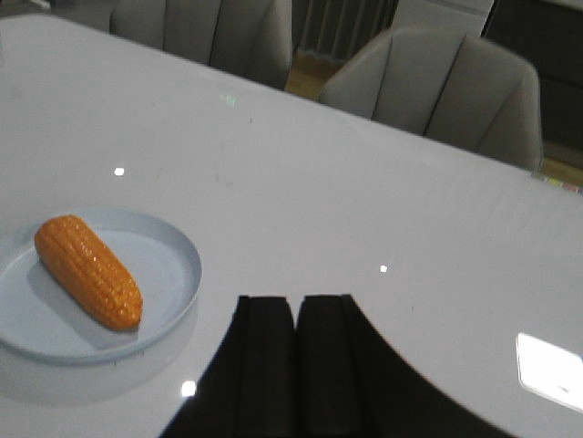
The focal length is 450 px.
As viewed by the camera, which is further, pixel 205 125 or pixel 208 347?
pixel 205 125

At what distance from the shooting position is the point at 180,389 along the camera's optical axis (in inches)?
13.46

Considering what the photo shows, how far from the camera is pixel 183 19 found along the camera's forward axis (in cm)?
122.5

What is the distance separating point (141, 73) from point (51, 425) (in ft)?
2.325

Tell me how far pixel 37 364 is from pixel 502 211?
0.638 m

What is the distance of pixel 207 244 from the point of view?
0.488 metres

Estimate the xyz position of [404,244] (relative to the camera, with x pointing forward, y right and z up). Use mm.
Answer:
(565, 146, -45)

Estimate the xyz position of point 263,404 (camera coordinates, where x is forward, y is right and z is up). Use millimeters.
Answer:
(73, -4, -32)

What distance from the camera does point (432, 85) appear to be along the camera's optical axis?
3.361 feet

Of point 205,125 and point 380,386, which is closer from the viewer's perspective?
point 380,386

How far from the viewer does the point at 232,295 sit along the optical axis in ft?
1.421

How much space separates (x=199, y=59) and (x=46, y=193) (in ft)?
2.829

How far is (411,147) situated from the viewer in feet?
2.739

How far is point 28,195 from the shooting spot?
496 mm

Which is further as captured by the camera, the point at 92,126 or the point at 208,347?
the point at 92,126

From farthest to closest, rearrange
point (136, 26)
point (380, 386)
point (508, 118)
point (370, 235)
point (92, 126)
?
point (136, 26), point (508, 118), point (92, 126), point (370, 235), point (380, 386)

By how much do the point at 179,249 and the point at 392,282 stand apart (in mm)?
233

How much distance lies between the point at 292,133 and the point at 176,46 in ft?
2.130

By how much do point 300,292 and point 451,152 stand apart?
532mm

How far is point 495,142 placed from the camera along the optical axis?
94.4 centimetres

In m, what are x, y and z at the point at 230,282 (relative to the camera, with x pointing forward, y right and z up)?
(0.448, -0.058, -0.074)

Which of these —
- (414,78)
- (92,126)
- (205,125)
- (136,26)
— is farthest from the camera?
(136,26)

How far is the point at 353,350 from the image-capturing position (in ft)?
0.280
